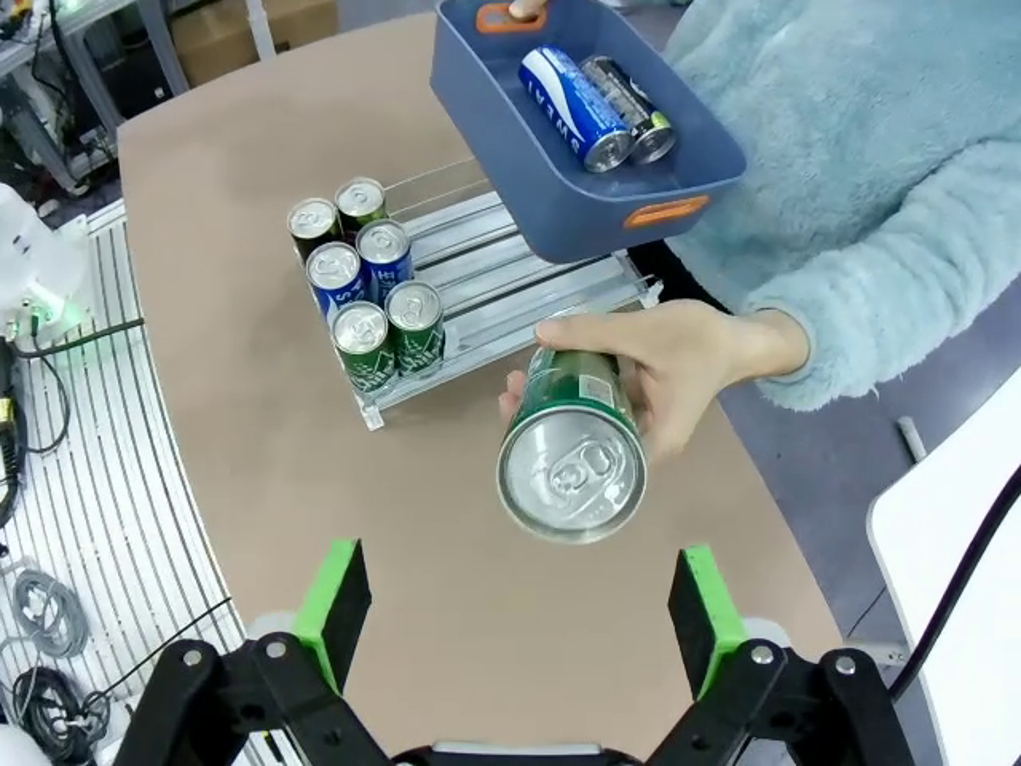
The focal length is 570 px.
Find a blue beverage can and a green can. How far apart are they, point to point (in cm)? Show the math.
Blue beverage can: pixel (385, 243), depth ≈ 53.1 cm
Green can: pixel (362, 343), depth ≈ 49.6 cm
Gap in the image plane ≈ 10.1 cm
Depth gap = 53.1 − 49.6 = 3.5 cm
Straight-line distance = √(gap in the image plane² + depth gap²) = √(10.1² + 3.5²) = 10.7 cm
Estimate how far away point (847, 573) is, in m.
1.529
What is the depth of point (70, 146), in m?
1.485
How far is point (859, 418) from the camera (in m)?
1.698
